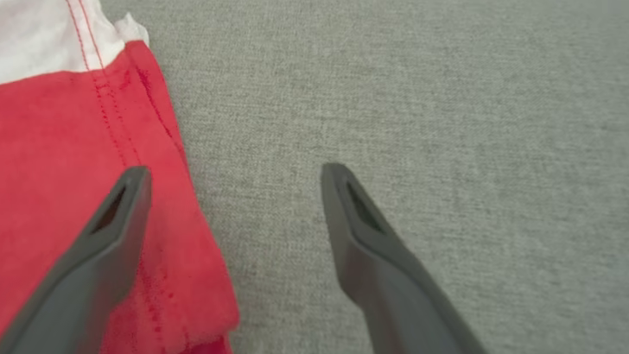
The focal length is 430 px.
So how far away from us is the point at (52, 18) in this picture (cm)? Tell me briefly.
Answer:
Along the camera's viewing axis, the point at (52, 18) is 13.7cm out.
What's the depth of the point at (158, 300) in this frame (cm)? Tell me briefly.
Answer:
Seen from the camera, the point at (158, 300) lies at a depth of 9.9cm.
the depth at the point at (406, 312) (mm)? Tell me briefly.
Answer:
Seen from the camera, the point at (406, 312) lies at a depth of 76mm.
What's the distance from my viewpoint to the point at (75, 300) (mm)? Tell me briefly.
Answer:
In this image, the depth of the point at (75, 300) is roughly 65mm.
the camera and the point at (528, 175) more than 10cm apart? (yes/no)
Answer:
yes
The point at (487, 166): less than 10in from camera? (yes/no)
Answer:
yes
